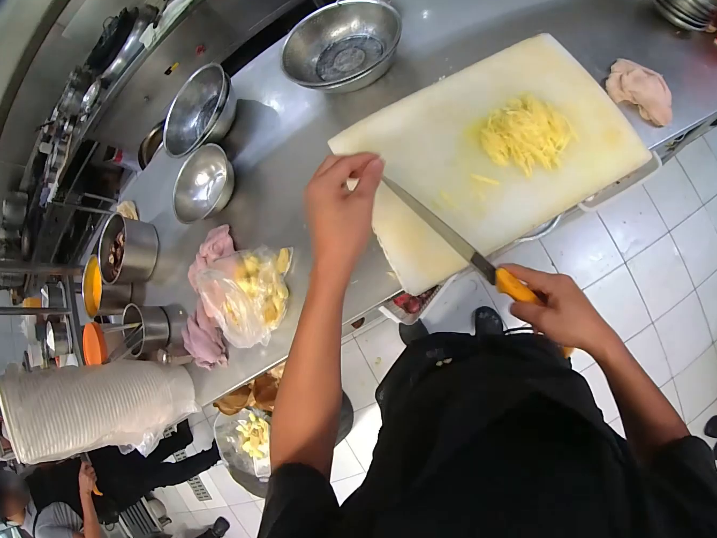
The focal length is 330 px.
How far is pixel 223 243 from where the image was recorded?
61.7cm

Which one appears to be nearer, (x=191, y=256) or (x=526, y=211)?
(x=526, y=211)

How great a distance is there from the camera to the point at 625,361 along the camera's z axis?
0.845ft

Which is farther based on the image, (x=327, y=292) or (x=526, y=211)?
(x=526, y=211)

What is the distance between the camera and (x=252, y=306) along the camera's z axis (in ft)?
1.67

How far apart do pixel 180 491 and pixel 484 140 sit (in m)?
2.77

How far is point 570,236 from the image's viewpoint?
112.2 centimetres

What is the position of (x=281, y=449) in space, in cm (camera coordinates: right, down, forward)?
(-9.0, 19.1, 31.1)

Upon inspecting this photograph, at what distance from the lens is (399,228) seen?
48.4 cm

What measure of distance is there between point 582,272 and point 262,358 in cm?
122.7

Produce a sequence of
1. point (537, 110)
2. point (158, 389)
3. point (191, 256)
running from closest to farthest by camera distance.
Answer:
point (537, 110), point (158, 389), point (191, 256)

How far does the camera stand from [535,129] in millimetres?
397

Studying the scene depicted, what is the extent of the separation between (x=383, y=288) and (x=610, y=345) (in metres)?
0.35

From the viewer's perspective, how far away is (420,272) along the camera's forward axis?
461 millimetres

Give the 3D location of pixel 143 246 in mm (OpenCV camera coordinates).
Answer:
(-560, -65, 714)

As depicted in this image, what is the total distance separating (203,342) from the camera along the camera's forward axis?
1.999 ft

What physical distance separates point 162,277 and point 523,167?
31.83 inches

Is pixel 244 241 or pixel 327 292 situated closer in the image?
pixel 327 292

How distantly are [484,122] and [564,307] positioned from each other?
0.32m

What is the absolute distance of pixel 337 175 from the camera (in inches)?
12.80

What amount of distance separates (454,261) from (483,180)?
13.0 centimetres

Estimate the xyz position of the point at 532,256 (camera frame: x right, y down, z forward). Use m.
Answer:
(0.702, -0.058, 1.198)

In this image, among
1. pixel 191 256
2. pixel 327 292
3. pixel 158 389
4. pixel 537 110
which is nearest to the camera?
pixel 327 292
